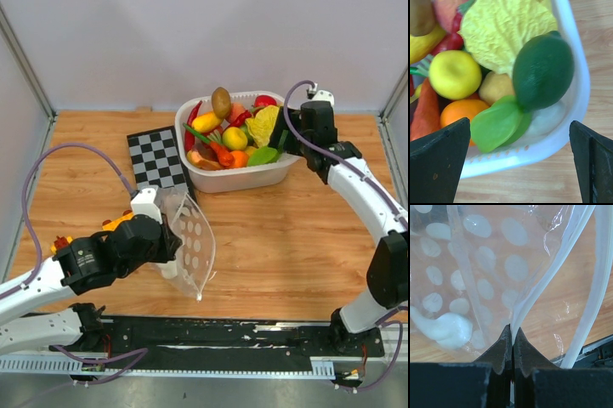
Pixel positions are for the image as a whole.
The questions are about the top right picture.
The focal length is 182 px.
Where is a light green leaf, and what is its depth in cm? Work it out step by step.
Location: (495, 125)
Endpoints: (472, 140), (520, 109)
Apparent size = √((520 - 472)² + (140 - 109)²) = 57 px
Real size ≈ 6.8 cm
Distance = focal length · real size / apparent size = 182 · 6.8 / 57 = 21.7 cm
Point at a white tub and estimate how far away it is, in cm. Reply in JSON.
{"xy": [580, 84], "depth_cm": 19.6}
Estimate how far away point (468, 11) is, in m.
0.194
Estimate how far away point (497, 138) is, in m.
0.213
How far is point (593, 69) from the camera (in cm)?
33.5
